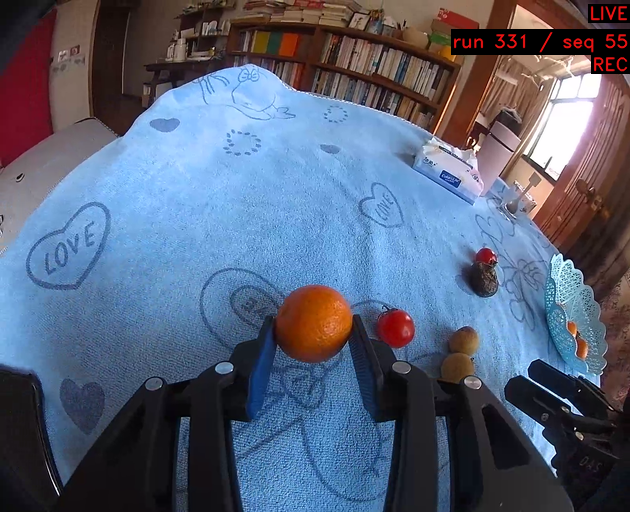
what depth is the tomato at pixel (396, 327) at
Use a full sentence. The estimated depth of the tomato at pixel (396, 327) from the camera is 5.8 in.
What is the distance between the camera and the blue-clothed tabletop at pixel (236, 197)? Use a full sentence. The blue-clothed tabletop at pixel (236, 197) appears at a camera distance of 8.3 in.
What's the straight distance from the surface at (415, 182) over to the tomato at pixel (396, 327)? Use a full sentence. Measured point to point, the surface at (415, 182) and the tomato at pixel (396, 327) are 10.2 in apart.
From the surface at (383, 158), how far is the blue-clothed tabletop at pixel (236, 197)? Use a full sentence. The distance separating the surface at (383, 158) and the blue-clothed tabletop at pixel (236, 197) is roughly 9.8 in.
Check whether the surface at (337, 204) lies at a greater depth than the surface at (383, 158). Nope
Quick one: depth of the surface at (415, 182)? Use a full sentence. The camera is separated from the surface at (415, 182) by 12.8 in.
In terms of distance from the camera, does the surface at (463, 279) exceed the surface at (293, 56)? Nope
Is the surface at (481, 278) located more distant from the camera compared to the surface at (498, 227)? Nope
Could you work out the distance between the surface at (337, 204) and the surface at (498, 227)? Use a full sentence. From the surface at (337, 204) to the surface at (498, 227) it is 12.2 in.
